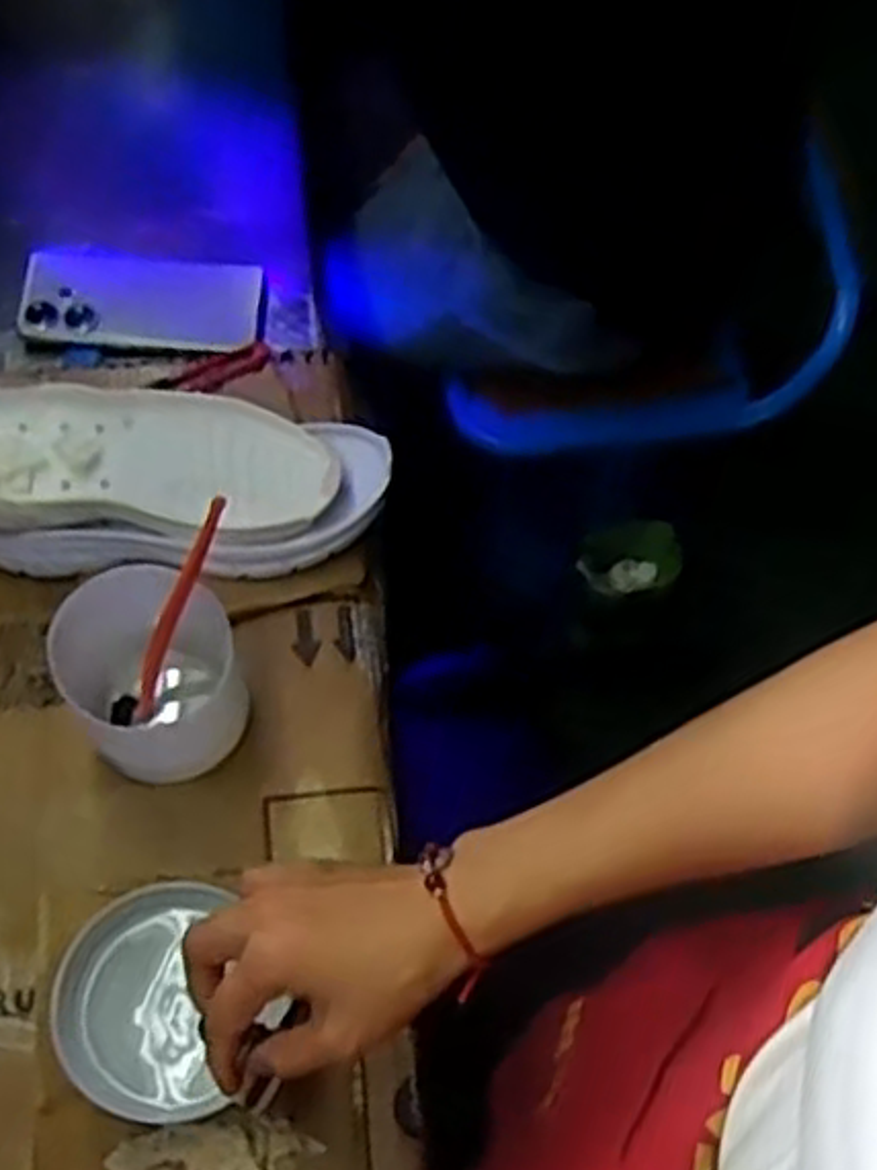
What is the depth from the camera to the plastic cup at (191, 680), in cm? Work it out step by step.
Edge pixels: (147, 565), (147, 785)
Real size across the view ≈ 12.0 cm
Apparent size = 785 − 565 = 220 px
Focal length ≈ 1220 px
Distance = focal length × real size / apparent size = 1220 × 12.0 / 220 = 66.5 cm
